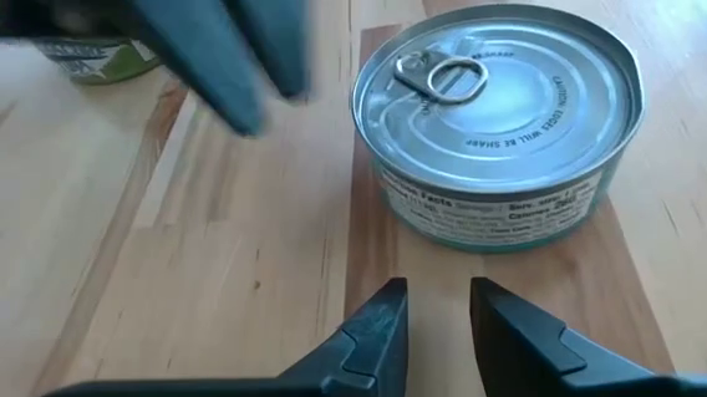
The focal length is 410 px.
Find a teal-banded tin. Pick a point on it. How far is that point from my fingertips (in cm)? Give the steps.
Where the fingertips would meet: pixel (445, 293), depth ≈ 10.9 cm
Teal-banded tin: pixel (499, 98), depth ≈ 12.1 cm
Forward = object depth − fingertip depth = 12.1 − 10.9 = 1.2 cm
Right of the fingertips ≈ 1.8 cm
Down from the fingertips ≈ -5.6 cm
Distance = √(forward² + right² + down²) = √(1.2² + 1.8² + (-5.6)²) = 6.0 cm
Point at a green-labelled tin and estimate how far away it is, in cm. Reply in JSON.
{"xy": [97, 61], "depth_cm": 20.2}
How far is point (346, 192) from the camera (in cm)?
15.0
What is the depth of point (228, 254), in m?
0.142
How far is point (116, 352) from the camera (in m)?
0.128
